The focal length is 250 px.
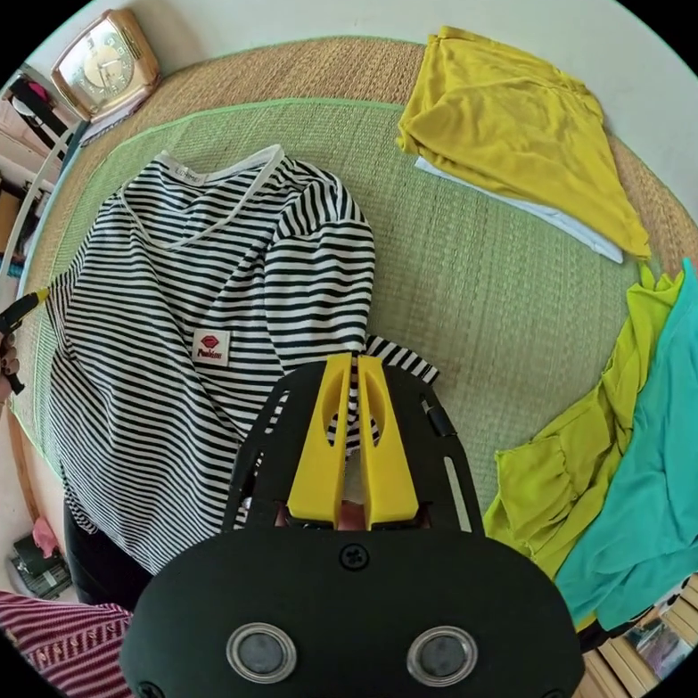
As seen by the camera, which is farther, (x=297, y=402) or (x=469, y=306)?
(x=469, y=306)

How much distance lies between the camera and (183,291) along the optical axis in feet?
0.757

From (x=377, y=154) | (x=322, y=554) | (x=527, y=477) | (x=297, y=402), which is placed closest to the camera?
(x=322, y=554)

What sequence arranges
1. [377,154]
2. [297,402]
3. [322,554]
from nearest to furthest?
[322,554], [297,402], [377,154]

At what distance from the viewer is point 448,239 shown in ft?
0.722

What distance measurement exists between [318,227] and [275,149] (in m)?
0.121

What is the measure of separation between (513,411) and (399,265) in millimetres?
176

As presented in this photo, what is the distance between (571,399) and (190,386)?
39.0cm

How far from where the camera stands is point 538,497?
0.158m

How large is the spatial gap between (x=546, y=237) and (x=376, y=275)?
197mm

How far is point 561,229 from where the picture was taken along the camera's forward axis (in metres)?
0.204

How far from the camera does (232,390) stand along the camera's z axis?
218 millimetres

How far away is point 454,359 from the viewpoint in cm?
21.4

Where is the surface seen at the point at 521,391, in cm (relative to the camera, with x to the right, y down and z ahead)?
(16.5, 3.9, 20.3)

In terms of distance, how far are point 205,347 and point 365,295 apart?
162 millimetres

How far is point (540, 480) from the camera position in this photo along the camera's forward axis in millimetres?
163

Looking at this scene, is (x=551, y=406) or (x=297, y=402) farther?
(x=551, y=406)

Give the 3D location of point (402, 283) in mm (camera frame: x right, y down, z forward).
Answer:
(49, -60, 222)

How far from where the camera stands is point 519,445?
7.82 inches

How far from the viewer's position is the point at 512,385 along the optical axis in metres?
0.205

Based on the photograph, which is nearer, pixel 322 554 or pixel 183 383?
pixel 322 554

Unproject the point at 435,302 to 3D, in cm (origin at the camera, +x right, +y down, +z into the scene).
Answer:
(7.9, -4.3, 21.9)

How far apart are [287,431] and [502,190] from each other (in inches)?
10.99
